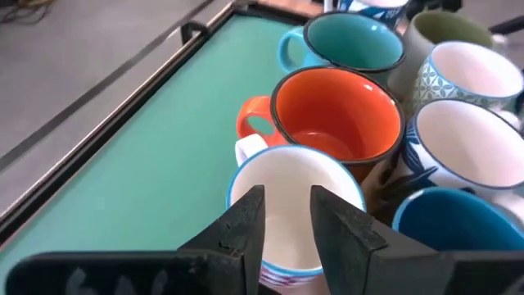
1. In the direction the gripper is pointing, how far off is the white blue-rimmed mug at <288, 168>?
0.071 meters
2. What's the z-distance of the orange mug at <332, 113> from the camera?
0.287 meters
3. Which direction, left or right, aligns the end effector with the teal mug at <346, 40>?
right
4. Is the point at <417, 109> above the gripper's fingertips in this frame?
yes
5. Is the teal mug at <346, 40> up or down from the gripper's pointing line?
up
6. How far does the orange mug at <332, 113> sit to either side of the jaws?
right by 0.062 meters
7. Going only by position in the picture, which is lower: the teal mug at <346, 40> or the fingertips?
the fingertips
